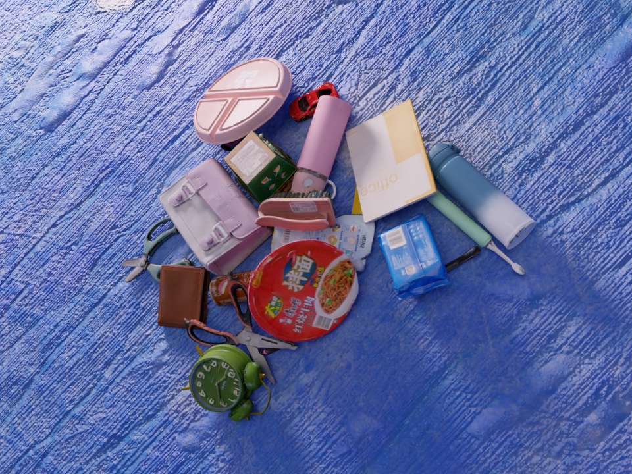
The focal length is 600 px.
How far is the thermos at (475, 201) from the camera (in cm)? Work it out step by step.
Opposite edges: (429, 149), (524, 238)
Actual size parallel to the image plane ≈ 22.5 cm
Size in the image = √((524 − 429)² + (238 − 149)²) = 130 px
Depth = focal length × actual size ÷ size in the image = 600 × 22.5 ÷ 130 = 103.8 cm
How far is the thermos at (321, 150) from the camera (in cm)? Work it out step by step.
Opposite edges: (337, 97), (305, 192)
Actual size parallel to the image plane ≈ 19.0 cm
Size in the image = √((337 − 305)² + (192 − 97)²) = 100 px
Depth = focal length × actual size ÷ size in the image = 600 × 19.0 ÷ 100 = 114.0 cm
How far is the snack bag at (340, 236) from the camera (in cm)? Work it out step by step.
Opposite edges: (274, 228), (371, 250)
Actual size parallel to the image plane ≈ 18.4 cm
Size in the image = √((371 − 274)² + (250 − 228)²) = 99 px
Depth = focal length × actual size ÷ size in the image = 600 × 18.4 ÷ 99 = 111.5 cm
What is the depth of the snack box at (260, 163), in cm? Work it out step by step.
Opposite edges: (240, 141), (288, 189)
Actual size parallel to the image plane ≈ 13.2 cm
Size in the image = √((288 − 240)² + (189 − 141)²) = 68 px
Depth = focal length × actual size ÷ size in the image = 600 × 13.2 ÷ 68 = 116.5 cm
